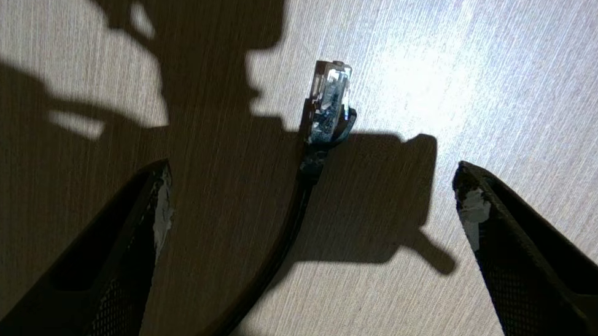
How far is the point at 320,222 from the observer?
0.556 ft

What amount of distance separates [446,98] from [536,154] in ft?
0.142

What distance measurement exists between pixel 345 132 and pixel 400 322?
96 millimetres

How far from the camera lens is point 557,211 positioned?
0.165 meters

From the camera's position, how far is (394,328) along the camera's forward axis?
0.186 m

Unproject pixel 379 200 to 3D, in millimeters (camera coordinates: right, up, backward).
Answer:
(33, -14, -166)

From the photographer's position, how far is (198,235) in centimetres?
17.0

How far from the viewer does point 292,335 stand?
0.624 feet

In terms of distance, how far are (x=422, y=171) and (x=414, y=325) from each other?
0.076 metres

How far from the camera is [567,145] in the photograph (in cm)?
15.7

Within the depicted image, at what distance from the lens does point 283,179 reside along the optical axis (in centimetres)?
16.4

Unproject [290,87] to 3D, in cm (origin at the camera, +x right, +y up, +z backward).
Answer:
(-0.3, 2.9, -14.9)

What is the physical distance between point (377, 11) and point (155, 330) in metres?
0.170

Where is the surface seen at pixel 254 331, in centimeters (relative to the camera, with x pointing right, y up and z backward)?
(-2.2, -8.0, -19.0)

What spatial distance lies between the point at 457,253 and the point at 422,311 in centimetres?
3.3

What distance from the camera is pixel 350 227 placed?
0.170 meters

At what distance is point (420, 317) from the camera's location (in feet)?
0.602

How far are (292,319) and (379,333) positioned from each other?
1.64 inches
